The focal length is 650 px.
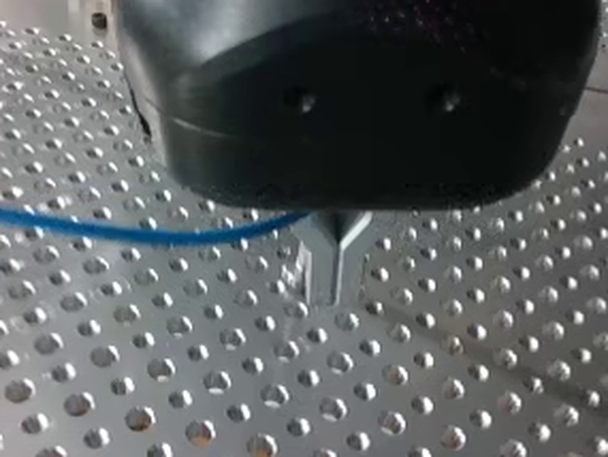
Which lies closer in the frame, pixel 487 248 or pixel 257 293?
pixel 257 293

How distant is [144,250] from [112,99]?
11.7 centimetres

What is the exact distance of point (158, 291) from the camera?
0.806 ft

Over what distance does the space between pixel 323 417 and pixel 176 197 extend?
124 mm

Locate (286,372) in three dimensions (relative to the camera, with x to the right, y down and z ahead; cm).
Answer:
(-0.6, 5.1, 22.6)

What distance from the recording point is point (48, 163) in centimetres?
29.4

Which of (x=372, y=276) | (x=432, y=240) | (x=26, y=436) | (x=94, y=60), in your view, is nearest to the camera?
(x=26, y=436)

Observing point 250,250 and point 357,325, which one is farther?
point 250,250

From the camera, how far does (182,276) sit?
253 mm

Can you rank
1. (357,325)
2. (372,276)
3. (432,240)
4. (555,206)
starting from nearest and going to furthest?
(357,325) < (372,276) < (432,240) < (555,206)

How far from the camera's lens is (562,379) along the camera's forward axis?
0.240m

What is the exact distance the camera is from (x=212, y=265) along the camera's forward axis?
0.850 ft

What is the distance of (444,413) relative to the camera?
0.222m

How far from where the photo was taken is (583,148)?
0.365 metres

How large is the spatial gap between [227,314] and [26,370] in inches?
2.80

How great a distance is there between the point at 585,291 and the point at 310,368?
0.422ft

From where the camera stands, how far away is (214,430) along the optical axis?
0.205m

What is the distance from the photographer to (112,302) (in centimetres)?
23.8

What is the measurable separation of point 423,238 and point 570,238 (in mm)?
71

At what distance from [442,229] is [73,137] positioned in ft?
0.591

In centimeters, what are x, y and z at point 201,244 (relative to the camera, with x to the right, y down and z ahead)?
(-4.3, 0.7, 26.8)

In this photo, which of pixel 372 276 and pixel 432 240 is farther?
pixel 432 240

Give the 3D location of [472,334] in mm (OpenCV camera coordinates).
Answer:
(66, 41, 256)
